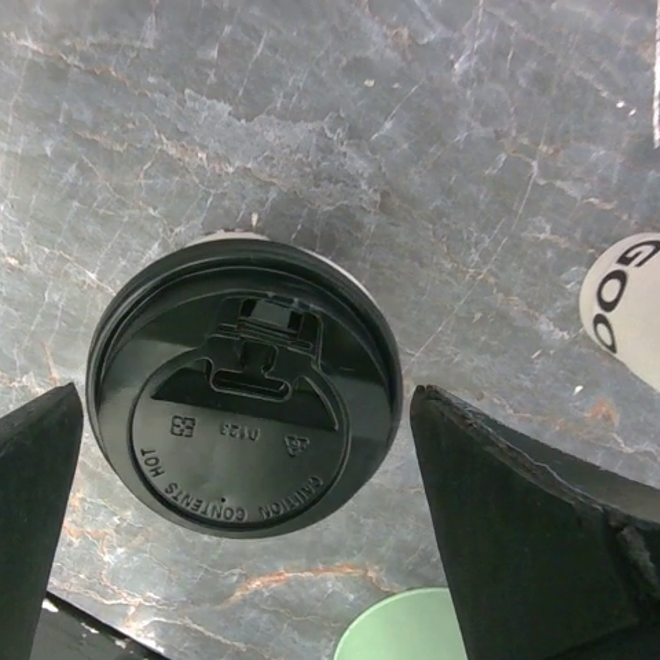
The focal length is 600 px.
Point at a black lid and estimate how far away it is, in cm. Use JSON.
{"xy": [248, 392], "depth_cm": 15.8}
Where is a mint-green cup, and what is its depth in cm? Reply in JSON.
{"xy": [406, 629], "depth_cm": 32.6}
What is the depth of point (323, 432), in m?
0.16
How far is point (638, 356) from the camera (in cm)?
24.5
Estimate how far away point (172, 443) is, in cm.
16.4
